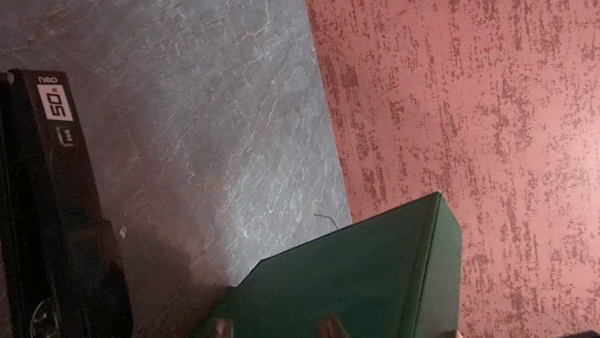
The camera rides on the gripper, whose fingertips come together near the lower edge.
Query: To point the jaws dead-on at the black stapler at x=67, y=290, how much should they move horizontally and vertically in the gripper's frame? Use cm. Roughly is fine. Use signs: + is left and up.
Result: (10, -5)
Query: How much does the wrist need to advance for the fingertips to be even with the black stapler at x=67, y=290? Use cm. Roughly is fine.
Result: 6
